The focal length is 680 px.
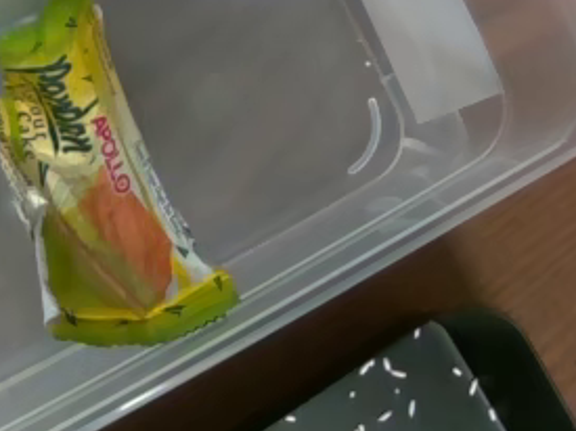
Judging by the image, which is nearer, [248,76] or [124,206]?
[124,206]

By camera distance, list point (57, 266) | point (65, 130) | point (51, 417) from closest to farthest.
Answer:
point (57, 266), point (65, 130), point (51, 417)

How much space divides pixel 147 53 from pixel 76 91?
6.0 centimetres

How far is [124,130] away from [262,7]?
3.76 inches

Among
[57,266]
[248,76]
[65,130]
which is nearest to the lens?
[57,266]

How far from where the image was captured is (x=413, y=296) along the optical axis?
11.01 inches

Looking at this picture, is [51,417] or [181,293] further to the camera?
[51,417]

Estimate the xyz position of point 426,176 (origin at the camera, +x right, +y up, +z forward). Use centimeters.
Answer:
(5.4, 1.5, 28.2)

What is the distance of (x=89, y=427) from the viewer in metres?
0.24

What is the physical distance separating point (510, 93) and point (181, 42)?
0.12 metres

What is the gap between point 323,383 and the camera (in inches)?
10.60

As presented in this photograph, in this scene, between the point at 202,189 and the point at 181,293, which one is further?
the point at 202,189

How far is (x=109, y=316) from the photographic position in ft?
0.58

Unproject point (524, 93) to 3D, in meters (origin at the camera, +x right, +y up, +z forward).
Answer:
(0.066, 0.034, 0.203)

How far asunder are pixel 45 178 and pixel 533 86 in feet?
0.47

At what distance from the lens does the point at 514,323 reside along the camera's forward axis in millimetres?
288

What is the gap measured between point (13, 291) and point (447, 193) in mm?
173

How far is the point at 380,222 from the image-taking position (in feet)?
0.90

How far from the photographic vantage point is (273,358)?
265 millimetres

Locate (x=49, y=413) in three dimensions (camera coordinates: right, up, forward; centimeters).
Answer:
(-9.0, -7.5, 24.4)

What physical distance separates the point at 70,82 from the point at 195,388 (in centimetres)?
12.4

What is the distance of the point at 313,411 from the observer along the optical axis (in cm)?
26.5

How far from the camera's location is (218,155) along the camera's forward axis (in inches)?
10.44
